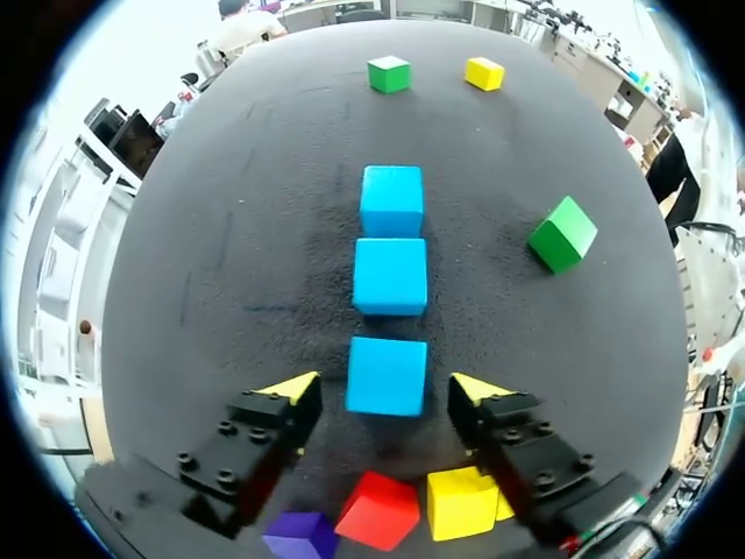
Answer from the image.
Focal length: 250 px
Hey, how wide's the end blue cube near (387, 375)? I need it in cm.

3 cm.

